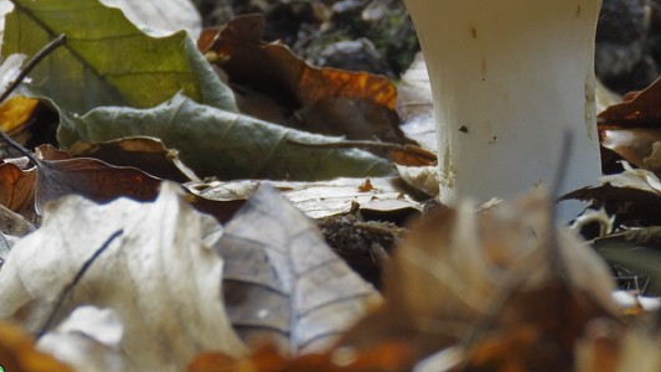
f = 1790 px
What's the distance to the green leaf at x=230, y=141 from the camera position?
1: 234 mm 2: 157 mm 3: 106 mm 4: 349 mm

4

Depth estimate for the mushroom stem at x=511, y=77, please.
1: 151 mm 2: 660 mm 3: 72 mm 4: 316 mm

4

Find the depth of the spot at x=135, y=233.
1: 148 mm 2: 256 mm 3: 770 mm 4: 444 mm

2

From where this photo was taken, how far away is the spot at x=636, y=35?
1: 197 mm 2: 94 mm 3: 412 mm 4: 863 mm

3

